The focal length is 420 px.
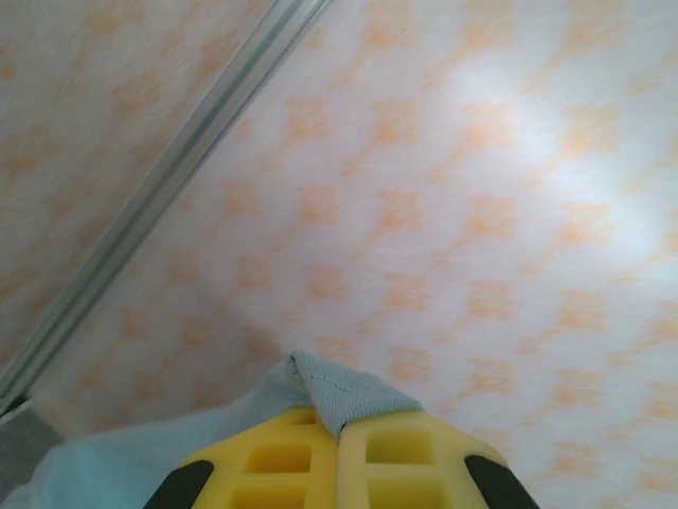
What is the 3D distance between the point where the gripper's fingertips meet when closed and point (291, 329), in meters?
0.437

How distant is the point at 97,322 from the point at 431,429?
622mm

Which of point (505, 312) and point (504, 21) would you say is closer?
point (504, 21)

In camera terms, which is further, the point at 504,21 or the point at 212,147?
the point at 212,147

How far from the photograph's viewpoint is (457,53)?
0.406m

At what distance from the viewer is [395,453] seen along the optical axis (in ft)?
0.237

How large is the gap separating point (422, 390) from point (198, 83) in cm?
42.5

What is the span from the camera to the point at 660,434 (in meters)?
0.460

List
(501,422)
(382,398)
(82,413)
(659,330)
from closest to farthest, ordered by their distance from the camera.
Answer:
(382,398) → (659,330) → (501,422) → (82,413)

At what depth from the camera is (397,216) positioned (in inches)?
18.16

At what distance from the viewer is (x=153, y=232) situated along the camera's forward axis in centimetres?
52.7

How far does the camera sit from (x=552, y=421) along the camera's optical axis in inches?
19.00

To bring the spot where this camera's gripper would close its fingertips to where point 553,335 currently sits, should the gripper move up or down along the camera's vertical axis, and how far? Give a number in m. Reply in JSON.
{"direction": "down", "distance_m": 0.054}

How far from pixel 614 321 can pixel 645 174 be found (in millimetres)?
154

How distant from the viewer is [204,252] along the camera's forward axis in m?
0.522

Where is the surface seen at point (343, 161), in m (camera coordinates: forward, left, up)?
(0.458, -0.011, 0.103)

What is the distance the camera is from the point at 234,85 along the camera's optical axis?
17.45 inches

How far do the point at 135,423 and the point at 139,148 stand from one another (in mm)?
419

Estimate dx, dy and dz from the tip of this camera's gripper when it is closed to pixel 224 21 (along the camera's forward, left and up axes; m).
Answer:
(0.271, 0.098, 0.241)

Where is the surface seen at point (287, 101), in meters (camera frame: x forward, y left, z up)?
(0.454, 0.050, 0.168)

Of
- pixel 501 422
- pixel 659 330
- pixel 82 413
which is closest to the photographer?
pixel 659 330

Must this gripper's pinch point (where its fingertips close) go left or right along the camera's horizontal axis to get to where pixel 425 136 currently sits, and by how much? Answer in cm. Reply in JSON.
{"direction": "right", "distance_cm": 9.4}

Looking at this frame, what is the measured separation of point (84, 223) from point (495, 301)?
1.499 ft

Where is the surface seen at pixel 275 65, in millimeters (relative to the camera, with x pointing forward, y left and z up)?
(446, 62, 204)

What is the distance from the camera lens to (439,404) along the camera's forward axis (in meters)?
0.508

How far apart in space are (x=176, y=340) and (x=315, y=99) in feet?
1.190
